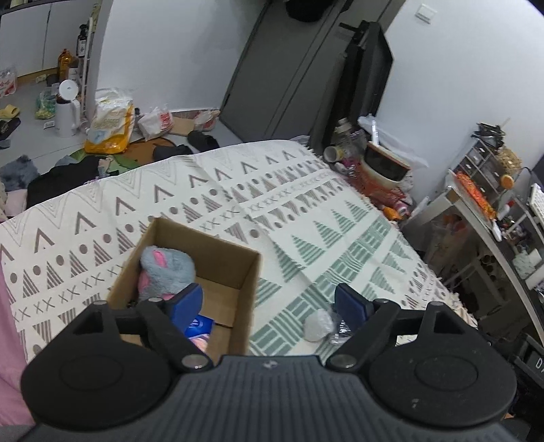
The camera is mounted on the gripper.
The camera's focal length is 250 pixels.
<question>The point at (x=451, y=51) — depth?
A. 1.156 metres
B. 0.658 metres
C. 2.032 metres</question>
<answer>B.</answer>
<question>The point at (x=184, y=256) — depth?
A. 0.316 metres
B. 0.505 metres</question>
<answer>A.</answer>
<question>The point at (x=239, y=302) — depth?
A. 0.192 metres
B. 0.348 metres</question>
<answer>B.</answer>
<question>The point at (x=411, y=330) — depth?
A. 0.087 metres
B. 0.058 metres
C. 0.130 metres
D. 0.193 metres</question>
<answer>A.</answer>
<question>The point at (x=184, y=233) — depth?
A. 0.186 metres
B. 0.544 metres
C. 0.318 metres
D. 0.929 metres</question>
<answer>C.</answer>
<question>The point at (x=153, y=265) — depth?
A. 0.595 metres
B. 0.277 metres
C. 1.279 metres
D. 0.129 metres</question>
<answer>B.</answer>
